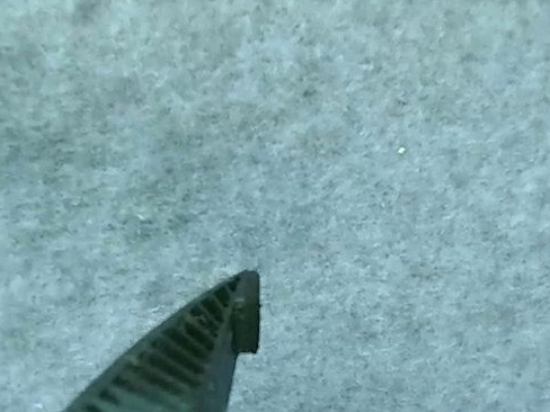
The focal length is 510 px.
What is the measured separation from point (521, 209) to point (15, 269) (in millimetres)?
161

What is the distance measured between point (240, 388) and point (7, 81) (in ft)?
0.393

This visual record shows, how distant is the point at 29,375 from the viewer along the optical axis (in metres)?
0.167

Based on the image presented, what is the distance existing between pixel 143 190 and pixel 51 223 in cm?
3.0

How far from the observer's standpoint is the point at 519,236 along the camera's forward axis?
163mm

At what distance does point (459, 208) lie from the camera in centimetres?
16.1

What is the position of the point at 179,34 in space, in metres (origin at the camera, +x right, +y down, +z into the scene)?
(-0.028, -0.051, 0.151)

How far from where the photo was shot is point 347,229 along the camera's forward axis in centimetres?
16.1

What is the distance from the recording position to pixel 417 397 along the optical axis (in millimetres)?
170

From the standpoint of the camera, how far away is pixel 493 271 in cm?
16.4

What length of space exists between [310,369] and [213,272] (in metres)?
0.046

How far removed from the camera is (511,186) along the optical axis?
160 millimetres

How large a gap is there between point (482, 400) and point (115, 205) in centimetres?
13.7

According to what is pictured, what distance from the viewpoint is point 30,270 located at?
0.162 m

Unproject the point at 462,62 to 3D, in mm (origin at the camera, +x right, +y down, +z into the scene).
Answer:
(58, -44, 154)

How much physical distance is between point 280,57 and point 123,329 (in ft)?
0.324

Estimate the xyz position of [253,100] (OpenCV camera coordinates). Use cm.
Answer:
(-0.7, -3.2, 15.4)

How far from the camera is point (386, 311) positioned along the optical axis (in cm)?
16.5
